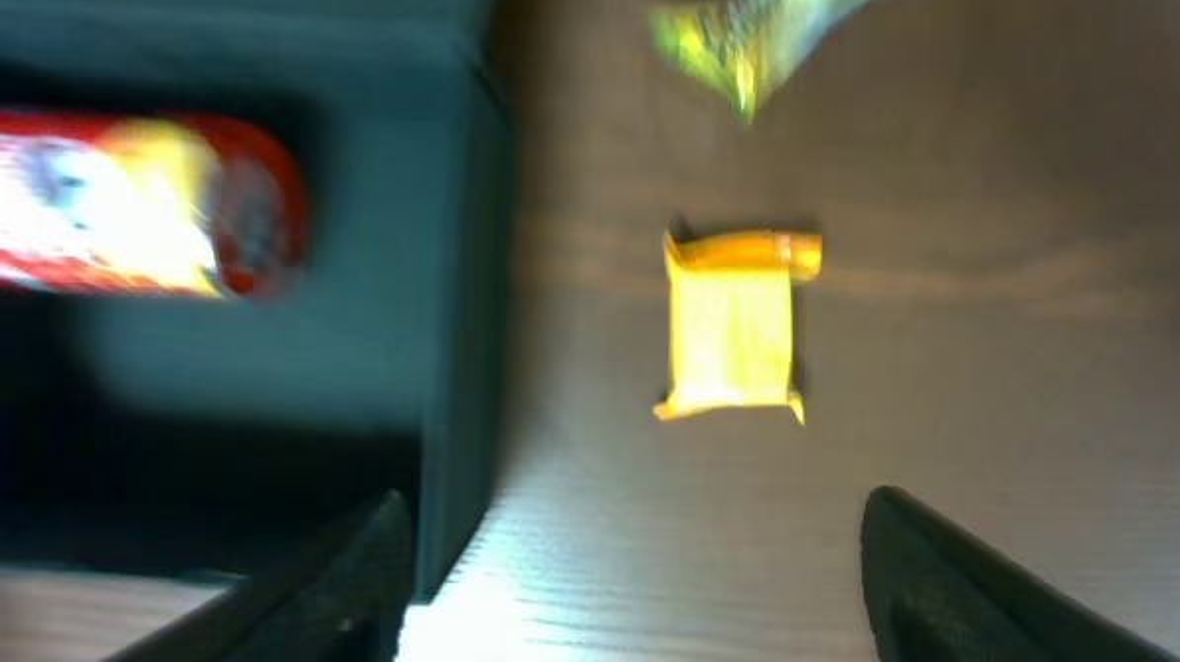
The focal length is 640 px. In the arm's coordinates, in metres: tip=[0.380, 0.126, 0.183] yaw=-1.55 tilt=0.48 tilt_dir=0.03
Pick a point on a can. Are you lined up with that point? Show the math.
Can: pixel (151, 204)
Going straight down, the gripper lands at: (630, 403)
Offset right in the image ≈ -0.162 m
Offset up in the image ≈ 0.073 m
Image right, in the arm's axes = (cos(yaw), sin(yaw)) = (cos(-1.55), sin(-1.55)) = (0.021, -1.000)
Image up, in the arm's axes = (-sin(yaw), cos(yaw)) = (1.000, 0.021)
Move = offset right × image right + offset up × image up = -0.162 × (0.021, -1.000) + 0.073 × (1.000, 0.021) = (0.070, 0.164) m
Goal = tip + move = (0.380, 0.126) + (0.070, 0.164) = (0.450, 0.290) m
Distance to move = √(0.070² + 0.164²) = 0.178 m
Lined up (within 0.02 m)? 0.178 ≥ 0.02, so no
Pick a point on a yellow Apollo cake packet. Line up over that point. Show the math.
Yellow Apollo cake packet: pixel (736, 273)
Going straight down, the gripper lands at: (630, 403)
Offset right in the image ≈ 0.043 m
Offset up in the image ≈ 0.055 m
Image right, in the arm's axes = (cos(yaw), sin(yaw)) = (cos(-1.55), sin(-1.55)) = (0.021, -1.000)
Image up, in the arm's axes = (-sin(yaw), cos(yaw)) = (1.000, 0.021)
Move = offset right × image right + offset up × image up = 0.043 × (0.021, -1.000) + 0.055 × (1.000, 0.021) = (0.056, -0.042) m
Goal = tip + move = (0.380, 0.126) + (0.056, -0.042) = (0.436, 0.084) m
Distance to move = √(0.056² + (-0.042)²) = 0.070 m
Already lined up (within 0.02 m)? 0.070 ≥ 0.02, so no
